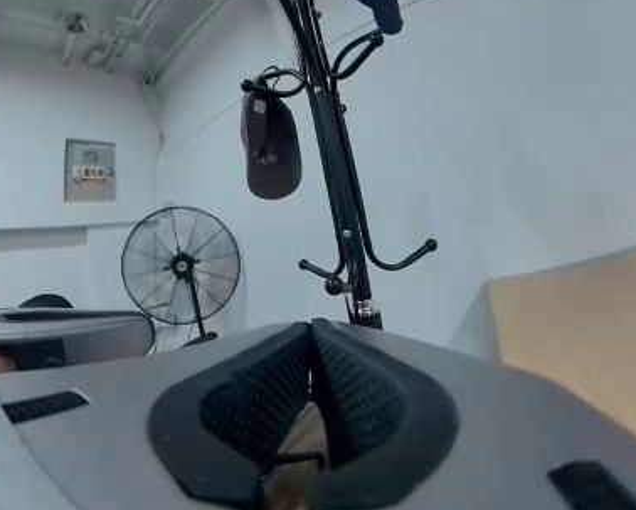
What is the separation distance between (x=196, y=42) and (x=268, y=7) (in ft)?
2.974

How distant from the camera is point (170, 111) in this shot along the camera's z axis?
201.3cm

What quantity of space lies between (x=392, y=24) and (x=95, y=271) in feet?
8.432

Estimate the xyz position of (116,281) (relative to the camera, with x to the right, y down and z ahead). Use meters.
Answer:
(-1.743, 0.318, 1.927)

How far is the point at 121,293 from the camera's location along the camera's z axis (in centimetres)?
196.0

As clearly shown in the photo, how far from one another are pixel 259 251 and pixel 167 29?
2.199 meters

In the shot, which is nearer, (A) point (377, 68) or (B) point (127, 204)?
(A) point (377, 68)

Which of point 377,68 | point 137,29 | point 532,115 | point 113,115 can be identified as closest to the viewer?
point 532,115

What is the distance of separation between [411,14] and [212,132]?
1.608m

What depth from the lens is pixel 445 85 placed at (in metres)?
0.940

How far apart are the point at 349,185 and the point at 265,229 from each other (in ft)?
4.191

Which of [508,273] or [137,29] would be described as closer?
[508,273]

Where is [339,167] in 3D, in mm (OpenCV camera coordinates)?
(36, -144, 404)

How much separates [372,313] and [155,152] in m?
2.707

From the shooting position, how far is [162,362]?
0.069 metres

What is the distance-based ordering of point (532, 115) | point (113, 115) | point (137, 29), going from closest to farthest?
point (532, 115) → point (137, 29) → point (113, 115)

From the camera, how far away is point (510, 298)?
81.4 centimetres

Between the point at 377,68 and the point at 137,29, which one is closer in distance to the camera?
the point at 377,68

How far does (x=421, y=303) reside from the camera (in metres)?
1.228

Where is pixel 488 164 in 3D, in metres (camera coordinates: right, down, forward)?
(0.750, -0.359, 0.944)

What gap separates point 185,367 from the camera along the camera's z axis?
0.226ft

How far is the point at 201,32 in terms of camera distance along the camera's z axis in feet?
5.367

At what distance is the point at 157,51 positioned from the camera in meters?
1.708
